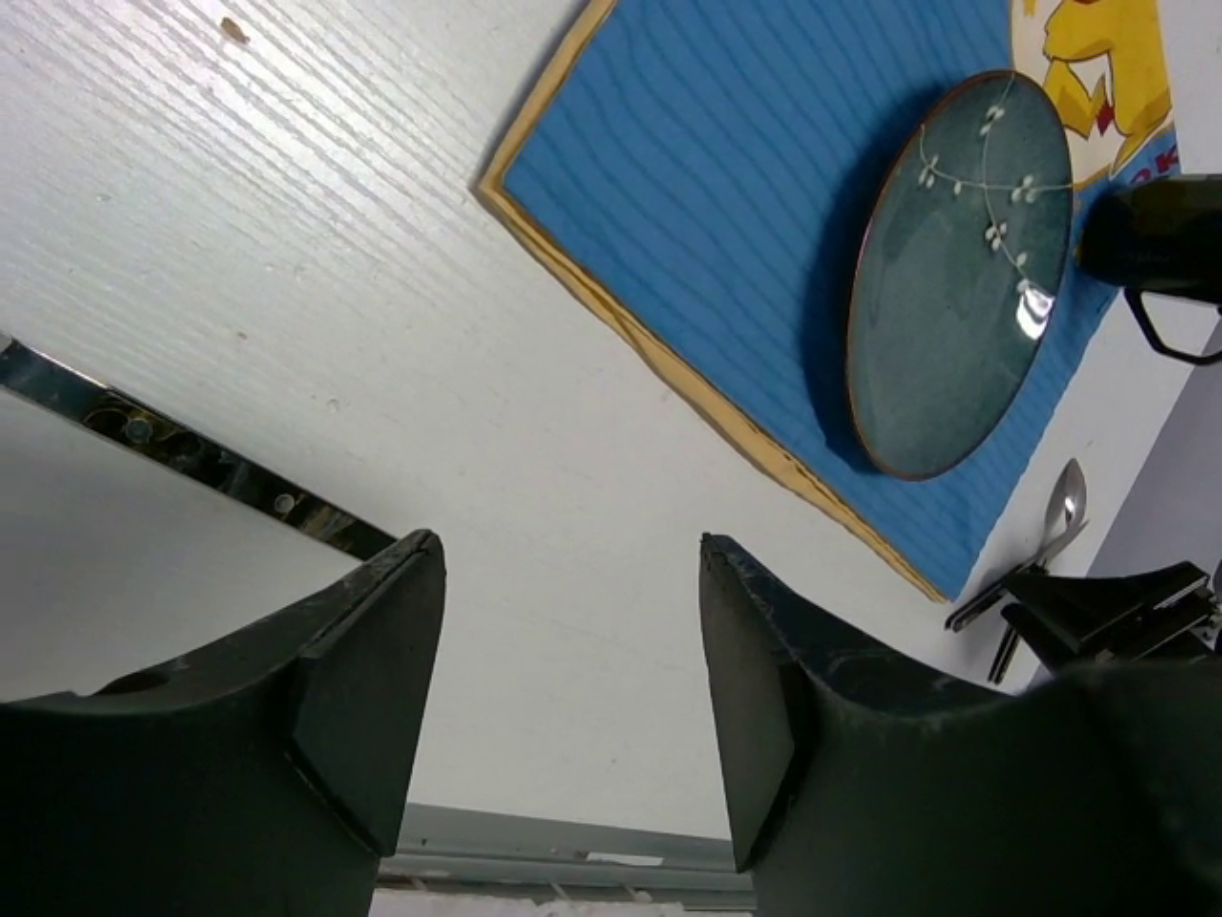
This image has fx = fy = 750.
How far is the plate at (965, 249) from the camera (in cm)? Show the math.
True size ≈ 21.0 cm
Edges: (899, 477), (1016, 73)
Size in pixels = sqrt((1016 - 899)^2 + (477 - 73)^2) = 421 px
Depth = focal length * true size / size in pixels = 750 * 21.0 / 421 = 37.4 cm
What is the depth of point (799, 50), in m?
0.305
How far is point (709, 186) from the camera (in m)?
0.297
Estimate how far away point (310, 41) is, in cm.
20.3
